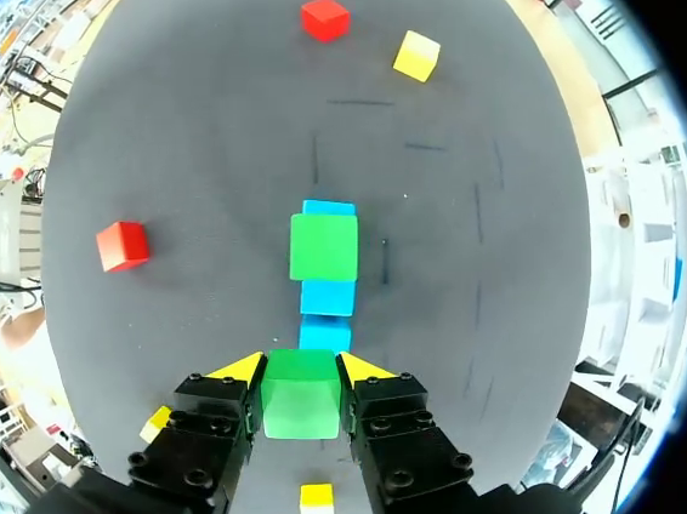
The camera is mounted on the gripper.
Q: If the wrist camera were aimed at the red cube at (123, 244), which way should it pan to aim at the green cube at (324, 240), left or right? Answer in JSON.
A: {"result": "right"}
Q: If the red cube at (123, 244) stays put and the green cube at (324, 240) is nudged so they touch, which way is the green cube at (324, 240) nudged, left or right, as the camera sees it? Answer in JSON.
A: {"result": "left"}
